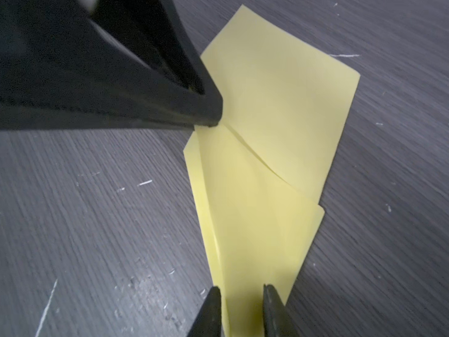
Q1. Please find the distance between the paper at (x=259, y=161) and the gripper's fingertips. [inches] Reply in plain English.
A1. 2.8 inches away.

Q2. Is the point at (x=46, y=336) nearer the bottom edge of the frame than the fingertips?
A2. Yes.

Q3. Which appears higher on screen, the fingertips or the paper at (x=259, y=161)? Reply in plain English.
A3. In the photo, the paper at (x=259, y=161) appears higher than the fingertips.

